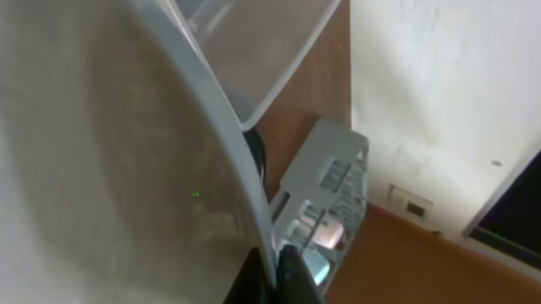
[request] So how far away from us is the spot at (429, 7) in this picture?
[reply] About 0.581 m.
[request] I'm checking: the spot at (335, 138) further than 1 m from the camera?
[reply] No.
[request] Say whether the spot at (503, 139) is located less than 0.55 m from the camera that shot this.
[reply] No.
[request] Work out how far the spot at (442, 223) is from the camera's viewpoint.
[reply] About 1.201 m.
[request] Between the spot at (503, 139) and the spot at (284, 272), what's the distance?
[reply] About 0.800 m.
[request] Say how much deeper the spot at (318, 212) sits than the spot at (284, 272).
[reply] About 0.614 m.
